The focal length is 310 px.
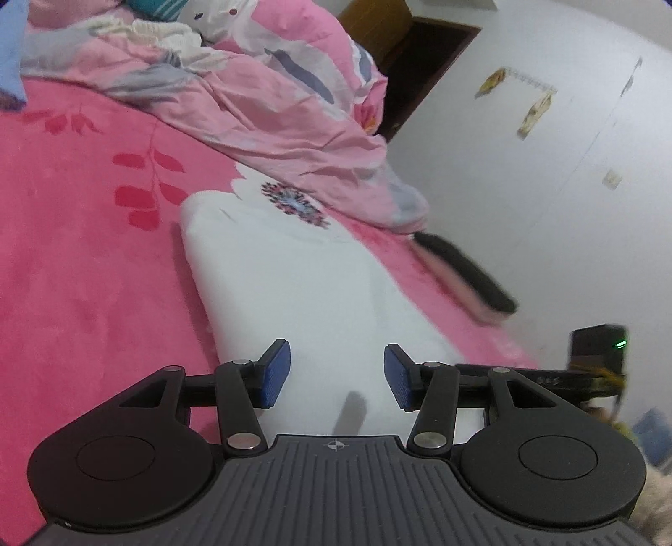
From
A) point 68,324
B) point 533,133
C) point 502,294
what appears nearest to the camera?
point 68,324

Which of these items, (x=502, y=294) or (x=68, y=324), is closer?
(x=68, y=324)

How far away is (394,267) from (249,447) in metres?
0.534

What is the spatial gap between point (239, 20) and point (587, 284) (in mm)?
1714

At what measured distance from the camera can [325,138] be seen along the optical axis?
65.2cm

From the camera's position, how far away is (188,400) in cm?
8.5

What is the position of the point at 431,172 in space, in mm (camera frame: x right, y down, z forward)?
(609, -675, 1886)

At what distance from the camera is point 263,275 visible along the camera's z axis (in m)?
0.215

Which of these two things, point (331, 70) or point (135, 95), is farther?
point (331, 70)

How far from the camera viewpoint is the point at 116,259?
179mm

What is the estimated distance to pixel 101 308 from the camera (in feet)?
0.472

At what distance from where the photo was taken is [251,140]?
0.522 metres

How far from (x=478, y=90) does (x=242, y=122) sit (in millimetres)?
1882

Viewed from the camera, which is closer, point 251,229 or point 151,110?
point 251,229

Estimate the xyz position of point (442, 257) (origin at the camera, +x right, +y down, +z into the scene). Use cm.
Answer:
(25.4, -4.9, 73.3)

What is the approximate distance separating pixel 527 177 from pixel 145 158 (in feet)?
5.765

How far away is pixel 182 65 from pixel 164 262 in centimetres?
53.8

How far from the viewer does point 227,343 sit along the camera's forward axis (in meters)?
0.162

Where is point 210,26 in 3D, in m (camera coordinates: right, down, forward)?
(-0.314, -0.625, 0.551)

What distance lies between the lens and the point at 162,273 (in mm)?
203

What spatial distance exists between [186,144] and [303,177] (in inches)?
9.41

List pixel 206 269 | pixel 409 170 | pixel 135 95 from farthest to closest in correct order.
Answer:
pixel 409 170 > pixel 135 95 > pixel 206 269

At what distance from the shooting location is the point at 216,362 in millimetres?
176
